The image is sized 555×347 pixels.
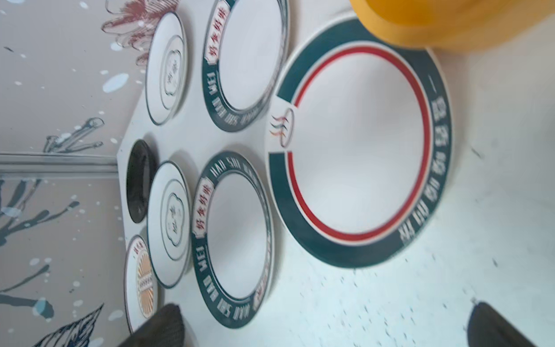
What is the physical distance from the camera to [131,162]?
2.200ft

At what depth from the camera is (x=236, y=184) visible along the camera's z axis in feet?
1.189

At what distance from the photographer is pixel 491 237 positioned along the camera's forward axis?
15.5cm

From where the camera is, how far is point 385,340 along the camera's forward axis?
0.693ft

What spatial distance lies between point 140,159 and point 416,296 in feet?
1.890

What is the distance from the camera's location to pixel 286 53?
286 mm

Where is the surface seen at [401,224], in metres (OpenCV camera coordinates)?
(0.081, 0.031, 0.185)

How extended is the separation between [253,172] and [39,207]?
681 millimetres

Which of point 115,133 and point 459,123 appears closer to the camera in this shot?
point 459,123

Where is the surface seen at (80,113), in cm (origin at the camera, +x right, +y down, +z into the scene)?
(-42.0, -12.6, 72.4)

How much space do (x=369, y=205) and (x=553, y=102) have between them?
12.5 cm

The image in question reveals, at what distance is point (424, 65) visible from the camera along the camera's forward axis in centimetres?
16.7

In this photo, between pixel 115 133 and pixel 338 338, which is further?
pixel 115 133

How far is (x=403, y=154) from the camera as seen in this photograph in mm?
191

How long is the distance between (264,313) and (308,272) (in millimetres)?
83

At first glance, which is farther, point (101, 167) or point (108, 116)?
point (101, 167)

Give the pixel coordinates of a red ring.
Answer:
[427, 130]

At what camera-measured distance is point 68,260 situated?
75.7 centimetres
